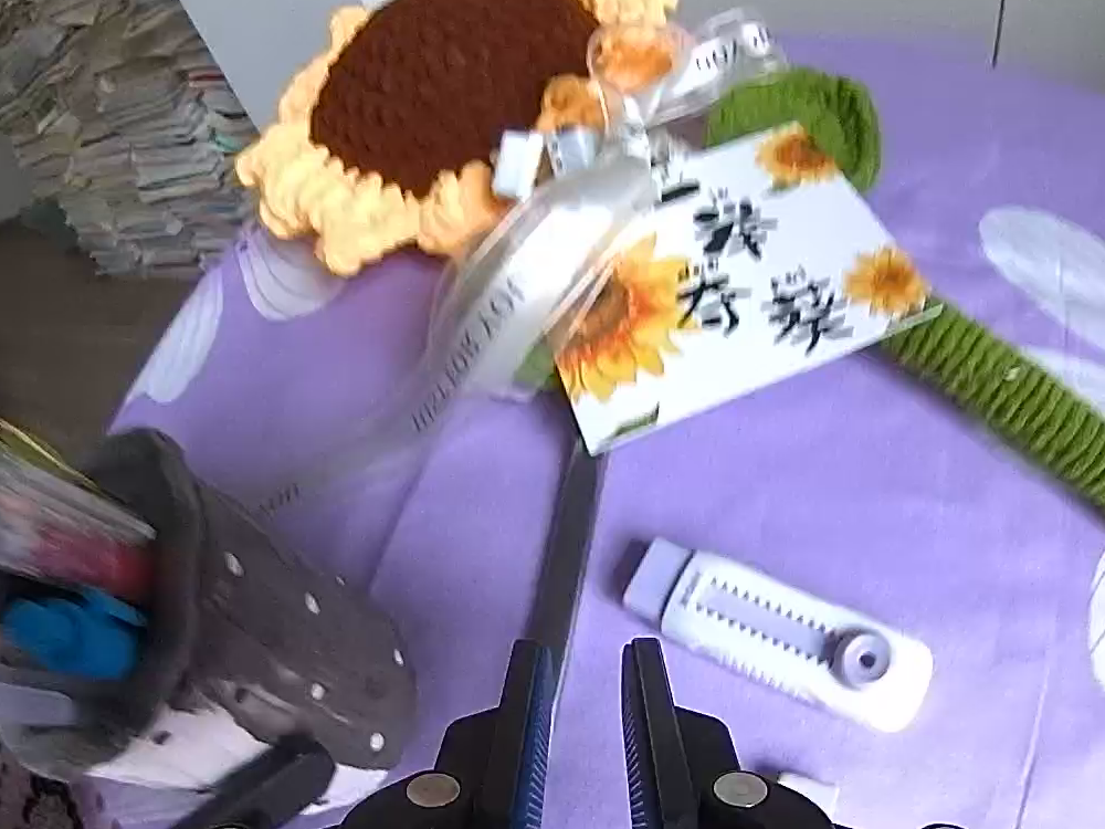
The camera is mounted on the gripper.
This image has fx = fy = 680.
1. Find a crocheted sunflower and give the pixel.
(453, 93)
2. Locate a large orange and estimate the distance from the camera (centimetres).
I can't tell, because I don't see any large orange.
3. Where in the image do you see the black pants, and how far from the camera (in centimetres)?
No black pants in view, so I can't say.
4. At which pixel can you see a green stem, and how far away, in centimetres?
(1055, 413), 15.9 centimetres
5. Is there a sunflower card in view?
Yes
